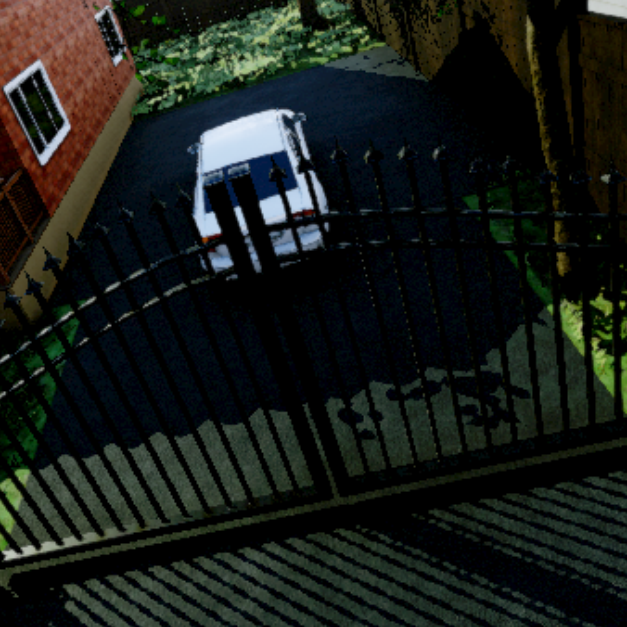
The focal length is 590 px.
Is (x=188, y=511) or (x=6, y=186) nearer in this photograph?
(x=188, y=511)

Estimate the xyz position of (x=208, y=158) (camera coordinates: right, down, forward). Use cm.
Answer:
(-142, -210, 764)

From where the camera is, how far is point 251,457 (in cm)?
564

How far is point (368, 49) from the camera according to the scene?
48.6 ft

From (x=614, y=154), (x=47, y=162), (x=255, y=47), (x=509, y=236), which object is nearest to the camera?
(x=614, y=154)

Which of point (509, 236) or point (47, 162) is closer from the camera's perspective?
point (509, 236)

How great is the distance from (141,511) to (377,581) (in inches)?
83.3

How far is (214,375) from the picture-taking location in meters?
6.50

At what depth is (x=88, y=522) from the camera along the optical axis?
216 inches

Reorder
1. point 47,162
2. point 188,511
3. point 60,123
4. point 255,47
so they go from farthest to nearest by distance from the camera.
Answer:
1. point 255,47
2. point 60,123
3. point 47,162
4. point 188,511

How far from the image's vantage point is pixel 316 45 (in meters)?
15.9

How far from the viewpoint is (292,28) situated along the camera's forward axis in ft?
60.4

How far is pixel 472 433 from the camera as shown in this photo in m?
5.38

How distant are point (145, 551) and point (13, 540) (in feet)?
3.68

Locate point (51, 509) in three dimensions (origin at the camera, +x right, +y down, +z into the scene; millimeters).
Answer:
(-2484, 1787, 5676)

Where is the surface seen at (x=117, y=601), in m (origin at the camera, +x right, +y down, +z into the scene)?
(-1.55, 2.18, 4.90)

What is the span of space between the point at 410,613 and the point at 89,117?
36.4 ft

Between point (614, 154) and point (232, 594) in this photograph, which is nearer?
point (232, 594)

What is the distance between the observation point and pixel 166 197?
10.4m

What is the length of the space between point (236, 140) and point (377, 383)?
12.7 ft

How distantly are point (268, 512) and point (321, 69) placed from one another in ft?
39.7

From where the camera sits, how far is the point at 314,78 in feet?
45.6

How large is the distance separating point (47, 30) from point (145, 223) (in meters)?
4.74
